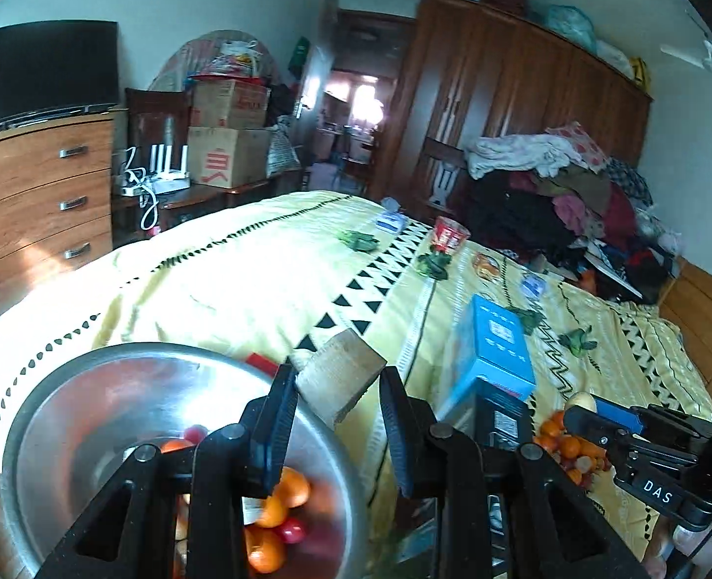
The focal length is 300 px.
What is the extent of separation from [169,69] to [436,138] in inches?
66.56

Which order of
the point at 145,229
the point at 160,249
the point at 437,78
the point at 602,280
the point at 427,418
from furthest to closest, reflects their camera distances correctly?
the point at 437,78, the point at 602,280, the point at 145,229, the point at 160,249, the point at 427,418

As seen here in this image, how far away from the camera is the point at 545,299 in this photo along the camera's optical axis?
3.253 ft

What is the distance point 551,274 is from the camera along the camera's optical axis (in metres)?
1.26

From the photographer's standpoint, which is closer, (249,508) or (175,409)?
(249,508)

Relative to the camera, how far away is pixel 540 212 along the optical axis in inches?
52.32

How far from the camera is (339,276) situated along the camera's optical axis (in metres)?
0.64

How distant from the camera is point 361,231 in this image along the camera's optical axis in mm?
957

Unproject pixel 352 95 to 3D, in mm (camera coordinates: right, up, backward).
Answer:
(-17, 3173, -4257)

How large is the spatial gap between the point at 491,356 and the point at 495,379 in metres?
0.03

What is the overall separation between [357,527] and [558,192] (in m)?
1.67

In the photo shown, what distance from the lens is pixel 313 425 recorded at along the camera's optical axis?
251mm

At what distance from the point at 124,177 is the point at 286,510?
1308 mm

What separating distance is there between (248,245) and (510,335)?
0.55 m

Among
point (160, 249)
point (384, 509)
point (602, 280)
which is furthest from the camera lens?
point (602, 280)

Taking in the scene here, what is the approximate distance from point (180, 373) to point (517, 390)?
1.118ft

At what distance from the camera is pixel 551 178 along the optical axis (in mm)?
1304

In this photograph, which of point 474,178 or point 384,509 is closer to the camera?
point 384,509

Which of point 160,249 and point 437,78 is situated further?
point 437,78

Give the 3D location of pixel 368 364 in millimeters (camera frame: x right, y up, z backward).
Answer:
(4, -26, -102)

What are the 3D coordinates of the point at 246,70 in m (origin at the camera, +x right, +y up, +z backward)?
(-0.588, 1.224, -1.281)

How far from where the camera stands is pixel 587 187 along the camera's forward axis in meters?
1.20

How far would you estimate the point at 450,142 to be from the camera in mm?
1797
